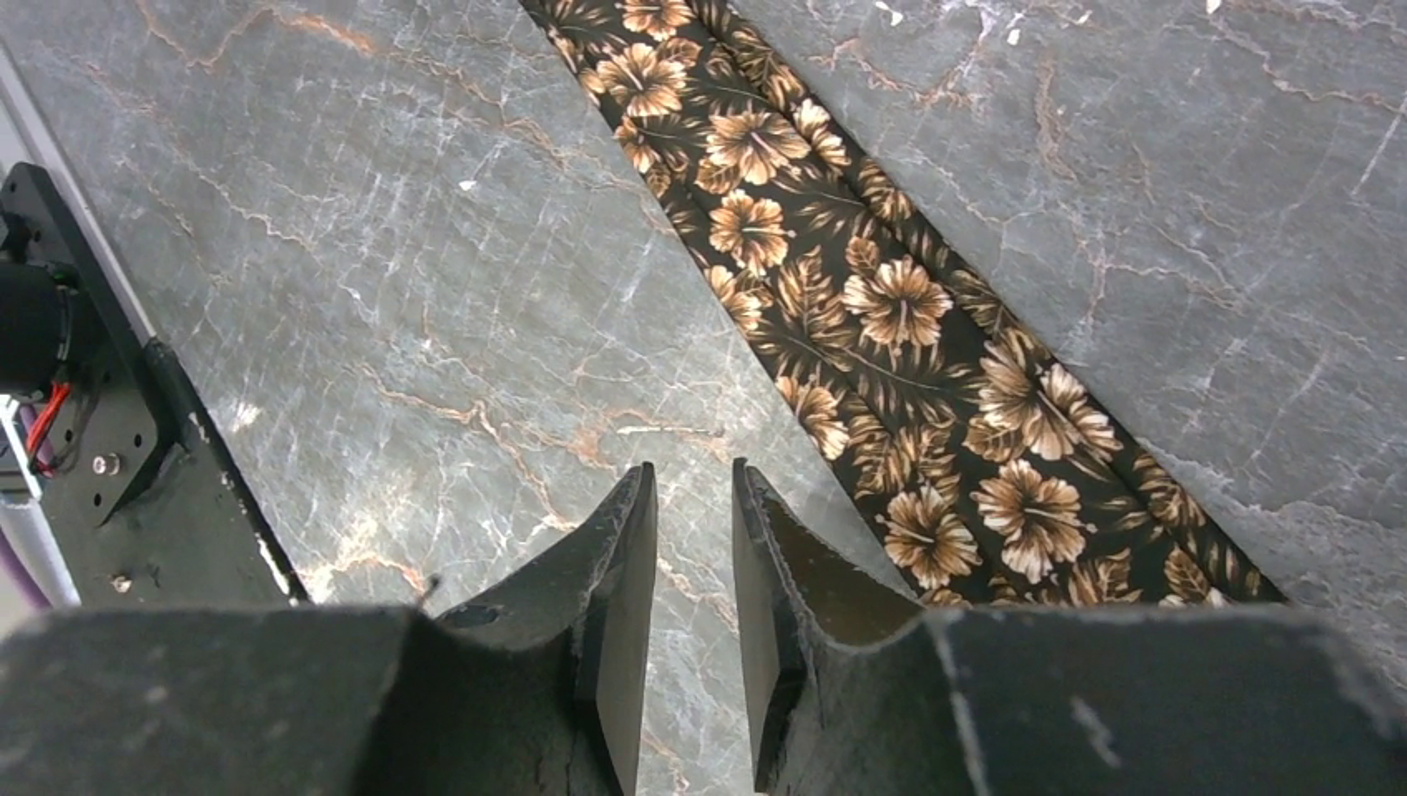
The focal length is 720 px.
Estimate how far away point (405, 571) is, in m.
0.258
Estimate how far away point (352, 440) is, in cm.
27.2
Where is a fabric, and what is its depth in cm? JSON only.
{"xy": [1022, 509], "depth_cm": 17.1}
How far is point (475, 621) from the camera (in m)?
0.071
